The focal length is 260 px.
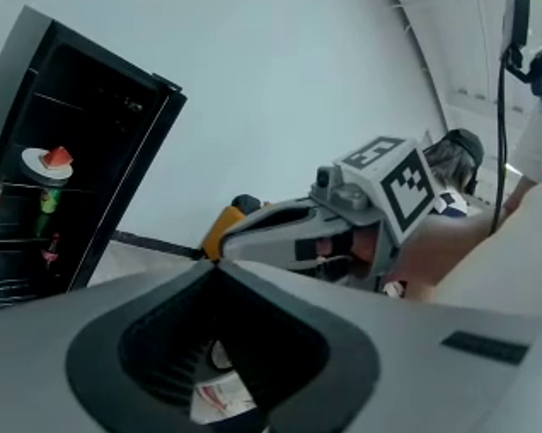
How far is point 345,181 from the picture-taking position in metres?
0.244

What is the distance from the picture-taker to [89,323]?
6.3 centimetres

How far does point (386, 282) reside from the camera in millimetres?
270

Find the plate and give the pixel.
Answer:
(50, 164)

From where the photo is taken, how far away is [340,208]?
231 millimetres

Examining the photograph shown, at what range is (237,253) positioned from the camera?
0.215 m

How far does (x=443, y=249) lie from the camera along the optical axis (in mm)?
262

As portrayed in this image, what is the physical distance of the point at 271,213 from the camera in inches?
10.25
